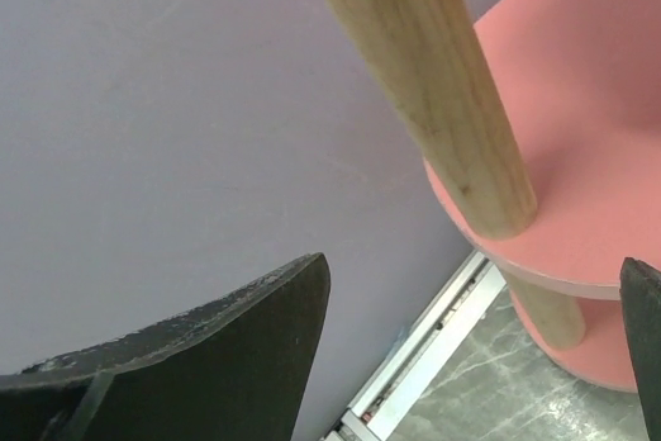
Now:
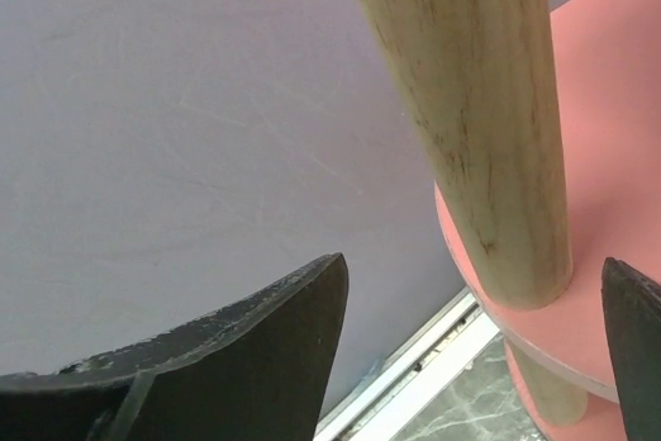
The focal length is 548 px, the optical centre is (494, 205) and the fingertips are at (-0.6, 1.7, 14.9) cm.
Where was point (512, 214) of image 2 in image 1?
[475, 162]
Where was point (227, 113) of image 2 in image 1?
[248, 128]
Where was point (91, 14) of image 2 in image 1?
[137, 65]
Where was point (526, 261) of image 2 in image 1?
[495, 197]
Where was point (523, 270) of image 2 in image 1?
[495, 205]
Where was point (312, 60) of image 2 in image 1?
[309, 72]
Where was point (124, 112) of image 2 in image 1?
[170, 139]
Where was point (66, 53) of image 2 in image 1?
[122, 100]
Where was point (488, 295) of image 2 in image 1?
[474, 232]
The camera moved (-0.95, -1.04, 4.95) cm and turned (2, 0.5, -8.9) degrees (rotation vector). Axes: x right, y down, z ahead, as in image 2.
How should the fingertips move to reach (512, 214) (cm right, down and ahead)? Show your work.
Match in image 1: (475, 162)
Lens distortion: small
Without the rotation = (475, 162) rotated by (-2, -0.5, 8.9) degrees = (476, 178)
Disparity in x = 476 - 512 = -36 px
Pixels from centre = 476 - 494 = -18 px
Depth = (focal length · move right - pixels from centre · move ahead) / disparity = (548 · (-0.95) - (-18) · 4.95) / (-36) = (-520.6 - (-89.1)) / (-36) = -431.5 / (-36) = 12.0 cm
Right of the camera = (x - centre x) · depth / focal length = (512 - 494) · 12.0 / 548 = 0.4 cm
Down from the camera = (y - centre y) · depth / focal length = (214 - 205) · 12.0 / 548 = 0.2 cm
Offset = (right, down, depth) - fingertips = (0.4, 0.2, 12.0) - (-0.6, 1.7, 14.9) = (1.0, -1.5, -2.9) cm
Between the fingers? no
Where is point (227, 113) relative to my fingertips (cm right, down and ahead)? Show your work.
Match in image 1: (248, 128)
Lens distortion: small
Without the rotation = (248, 128) rotated by (-2, -0.5, 8.9) degrees = (257, 110)
Disparity in x = 257 - 227 = 30 px
Pixels from centre = 257 - 494 = -237 px
Depth = (focal length · move right - pixels from centre · move ahead) / disparity = (548 · (-0.95) - (-237) · 4.95) / 30 = (-520.6 - (-1173.15)) / 30 = 652.55 / 30 = 21.8 cm
Right of the camera = (x - centre x) · depth / focal length = (227 - 494) · 21.8 / 548 = -10.6 cm
Down from the camera = (y - centre y) · depth / focal length = (113 - 205) · 21.8 / 548 = -3.7 cm
Offset = (right, down, depth) - fingertips = (-10.6, -3.7, 21.8) - (-0.6, 1.7, 14.9) = (-10.0, -5.4, 6.9) cm
Between the fingers? no
